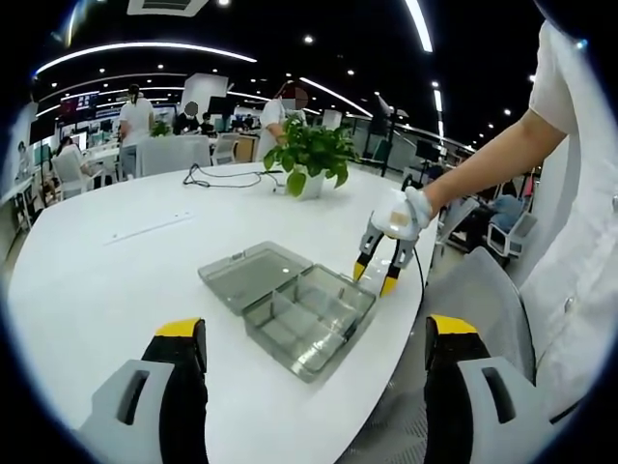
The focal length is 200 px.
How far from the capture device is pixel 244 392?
0.163m

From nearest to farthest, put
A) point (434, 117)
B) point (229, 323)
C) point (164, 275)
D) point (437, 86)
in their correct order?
1. point (229, 323)
2. point (164, 275)
3. point (437, 86)
4. point (434, 117)

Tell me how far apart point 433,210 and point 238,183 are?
2.496ft

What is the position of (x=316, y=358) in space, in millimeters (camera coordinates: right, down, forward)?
(4, 162, 223)

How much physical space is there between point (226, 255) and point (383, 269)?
0.342 metres

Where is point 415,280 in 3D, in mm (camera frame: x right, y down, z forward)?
(235, 115, 416)

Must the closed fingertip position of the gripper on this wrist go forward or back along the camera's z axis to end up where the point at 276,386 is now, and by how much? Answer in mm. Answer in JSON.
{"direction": "forward", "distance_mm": 64}

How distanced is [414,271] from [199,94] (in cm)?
573.5

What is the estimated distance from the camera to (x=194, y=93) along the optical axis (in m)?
3.585

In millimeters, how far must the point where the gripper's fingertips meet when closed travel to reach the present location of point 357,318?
153

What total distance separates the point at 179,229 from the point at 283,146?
1.582ft

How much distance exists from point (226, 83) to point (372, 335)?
20.052 ft

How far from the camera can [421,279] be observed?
41.9 cm

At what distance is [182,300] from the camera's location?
255 millimetres

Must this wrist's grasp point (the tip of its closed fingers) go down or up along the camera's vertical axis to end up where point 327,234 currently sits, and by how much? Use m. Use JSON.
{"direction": "up", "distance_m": 0.049}

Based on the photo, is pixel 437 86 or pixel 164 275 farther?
pixel 437 86

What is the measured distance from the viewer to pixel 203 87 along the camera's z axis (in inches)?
143.86

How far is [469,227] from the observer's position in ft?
7.144

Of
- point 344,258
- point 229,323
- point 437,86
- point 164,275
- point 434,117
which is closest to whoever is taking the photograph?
point 229,323

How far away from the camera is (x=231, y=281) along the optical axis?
0.938 feet

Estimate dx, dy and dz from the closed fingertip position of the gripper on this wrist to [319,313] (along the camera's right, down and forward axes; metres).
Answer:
(0.005, 0.069, 0.181)

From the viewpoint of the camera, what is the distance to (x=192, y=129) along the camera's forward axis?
2.932 meters

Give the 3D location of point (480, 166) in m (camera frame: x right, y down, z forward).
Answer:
(0.296, -0.114, 0.257)

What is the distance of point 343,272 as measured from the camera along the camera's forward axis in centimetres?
40.7

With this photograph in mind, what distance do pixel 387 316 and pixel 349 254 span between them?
0.624 ft

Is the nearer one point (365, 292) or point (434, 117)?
point (365, 292)

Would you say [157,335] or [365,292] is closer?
[157,335]
